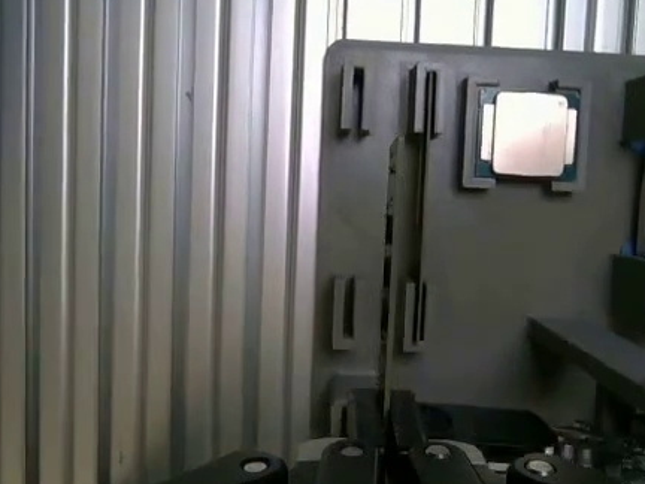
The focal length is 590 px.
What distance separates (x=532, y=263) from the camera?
0.316 metres

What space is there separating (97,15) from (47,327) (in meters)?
0.169

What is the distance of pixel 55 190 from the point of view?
1.035ft

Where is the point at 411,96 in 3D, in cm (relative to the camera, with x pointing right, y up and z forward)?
(4.5, 7.4, 29.7)

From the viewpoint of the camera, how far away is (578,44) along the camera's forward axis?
31.4 cm

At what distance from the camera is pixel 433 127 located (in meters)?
0.291

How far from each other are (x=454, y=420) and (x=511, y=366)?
64 millimetres

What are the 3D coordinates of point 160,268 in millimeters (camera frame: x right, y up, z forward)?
(-87, -14, 320)

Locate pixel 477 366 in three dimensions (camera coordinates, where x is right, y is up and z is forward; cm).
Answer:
(8.4, -6.8, 31.9)

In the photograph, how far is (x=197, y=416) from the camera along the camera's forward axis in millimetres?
326

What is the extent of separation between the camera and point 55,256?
31.8 centimetres

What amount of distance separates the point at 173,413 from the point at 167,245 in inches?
3.64

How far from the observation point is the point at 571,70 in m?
0.309

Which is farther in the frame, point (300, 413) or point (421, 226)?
point (300, 413)

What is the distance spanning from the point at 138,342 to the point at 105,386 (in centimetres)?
3.1

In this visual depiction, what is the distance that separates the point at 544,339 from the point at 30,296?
0.899 feet

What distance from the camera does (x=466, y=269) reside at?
0.315 m

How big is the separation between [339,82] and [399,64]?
33 millimetres

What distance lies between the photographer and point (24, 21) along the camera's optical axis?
30.8cm
